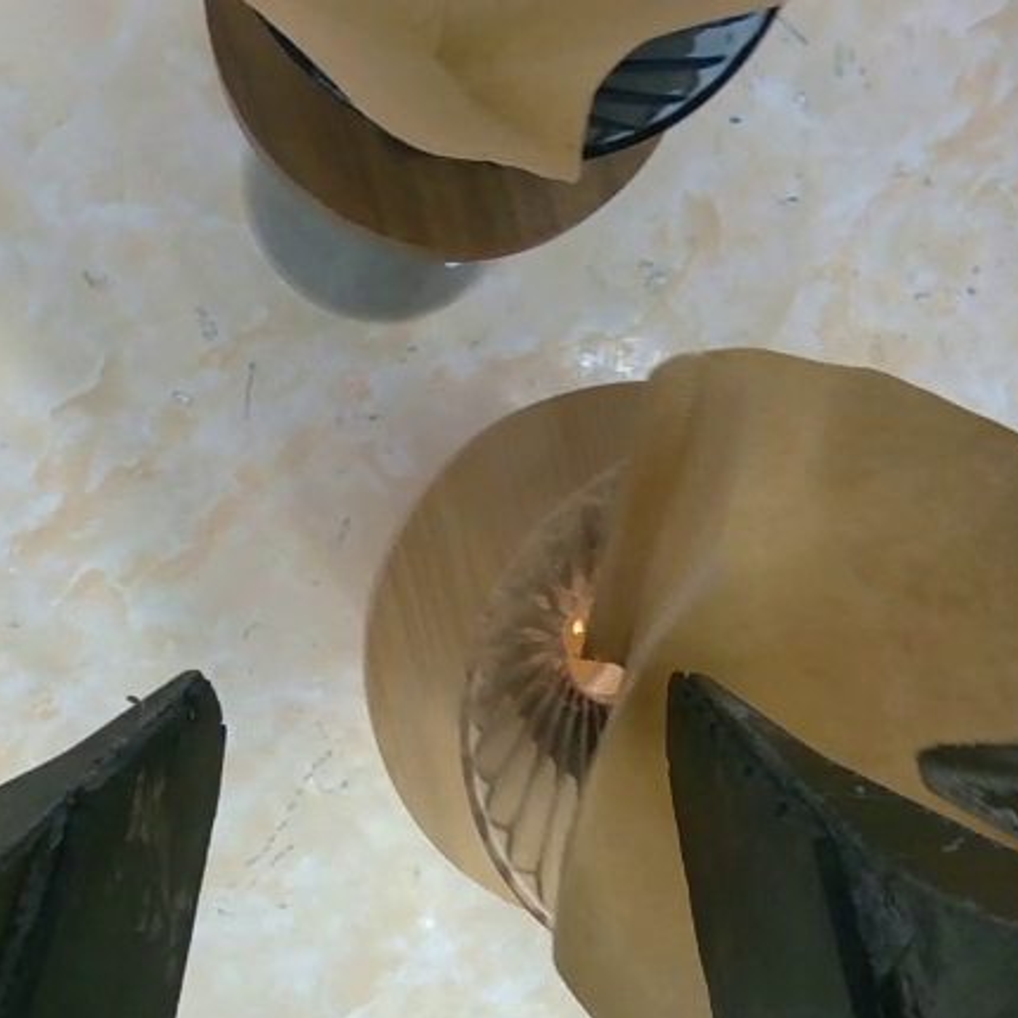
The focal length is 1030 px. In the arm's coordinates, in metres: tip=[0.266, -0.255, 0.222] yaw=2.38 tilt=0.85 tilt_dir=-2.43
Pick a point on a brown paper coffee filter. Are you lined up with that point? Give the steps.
Brown paper coffee filter: pixel (472, 72)
Going straight down, the gripper lands at: (406, 654)
Gap right in the image ≈ 0.003 m
Gap up in the image ≈ 0.087 m
Image right, in the arm's axes = (cos(yaw), sin(yaw)) = (cos(2.38), sin(2.38)) = (-0.724, 0.690)
Image up, in the arm's axes = (-sin(yaw), cos(yaw)) = (-0.690, -0.724)
Move = gap right × image right + gap up × image up = 0.003 × (-0.724, 0.690) + 0.087 × (-0.690, -0.724) = (-0.062, -0.061) m
New position = tip + move = (0.266, -0.255) + (-0.062, -0.061) = (0.204, -0.316) m
Length of the move = √((-0.062)² + (-0.061)²) = 0.087 m
Lined up (within 0.02 m)? 0.087 ≥ 0.02, so no
